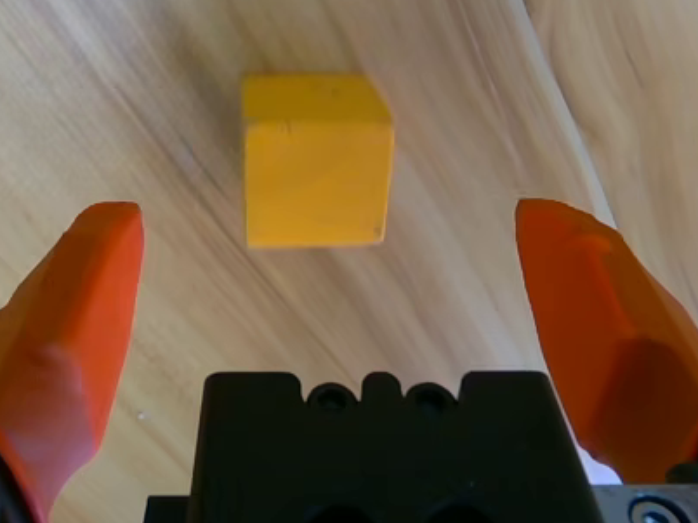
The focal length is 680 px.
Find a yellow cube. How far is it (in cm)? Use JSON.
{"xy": [316, 127], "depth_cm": 17.7}
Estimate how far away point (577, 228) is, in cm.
12.8
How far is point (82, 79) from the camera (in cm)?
20.6
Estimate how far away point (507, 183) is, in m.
0.24
